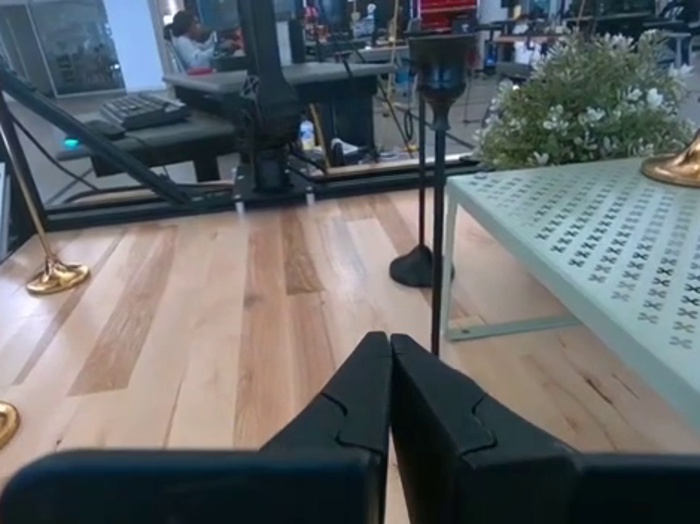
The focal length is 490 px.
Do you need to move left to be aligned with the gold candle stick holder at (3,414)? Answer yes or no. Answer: yes
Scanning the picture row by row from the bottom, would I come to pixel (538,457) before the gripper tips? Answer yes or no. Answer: yes
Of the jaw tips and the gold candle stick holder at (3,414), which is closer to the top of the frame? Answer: the jaw tips
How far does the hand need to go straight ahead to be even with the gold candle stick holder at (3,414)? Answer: 19.7 centimetres
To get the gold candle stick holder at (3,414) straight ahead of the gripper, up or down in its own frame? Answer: down
